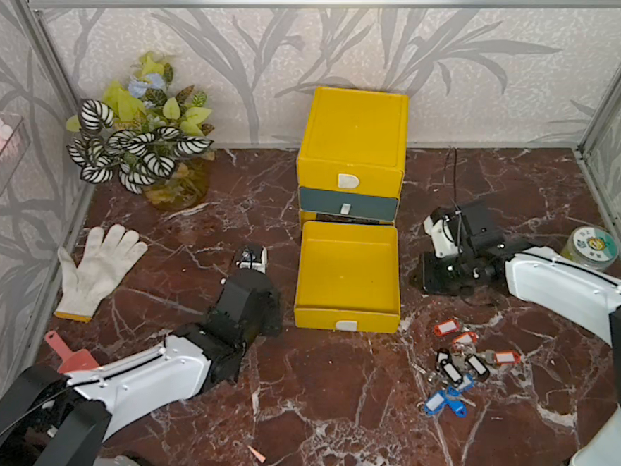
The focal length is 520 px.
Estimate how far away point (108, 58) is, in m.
1.082
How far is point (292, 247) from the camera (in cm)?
105.4
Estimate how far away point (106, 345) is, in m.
0.916
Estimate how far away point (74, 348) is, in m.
0.894
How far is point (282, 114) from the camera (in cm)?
120.4
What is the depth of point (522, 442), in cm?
81.8
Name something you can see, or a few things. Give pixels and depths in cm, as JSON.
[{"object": "artificial potted plant", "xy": [149, 135], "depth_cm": 87.9}, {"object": "white work glove", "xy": [109, 254], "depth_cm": 103.6}]
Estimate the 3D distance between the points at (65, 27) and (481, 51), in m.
0.843
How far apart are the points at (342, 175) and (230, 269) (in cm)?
30.3
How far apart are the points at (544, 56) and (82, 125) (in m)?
0.924
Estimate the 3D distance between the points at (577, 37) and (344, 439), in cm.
89.1
